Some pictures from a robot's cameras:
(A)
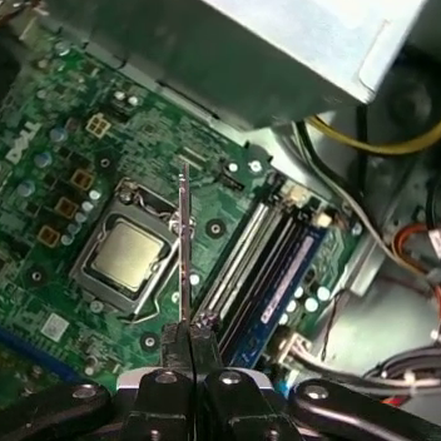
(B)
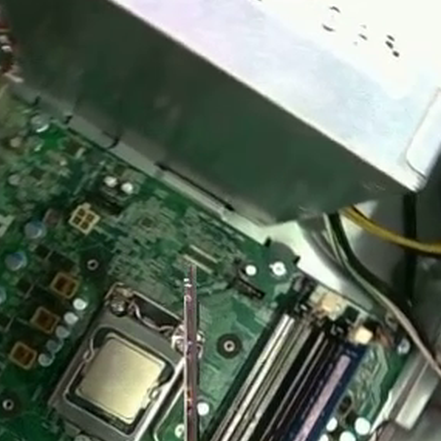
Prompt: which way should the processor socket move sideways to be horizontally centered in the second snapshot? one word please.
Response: Right

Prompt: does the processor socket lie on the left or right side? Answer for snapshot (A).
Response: Left

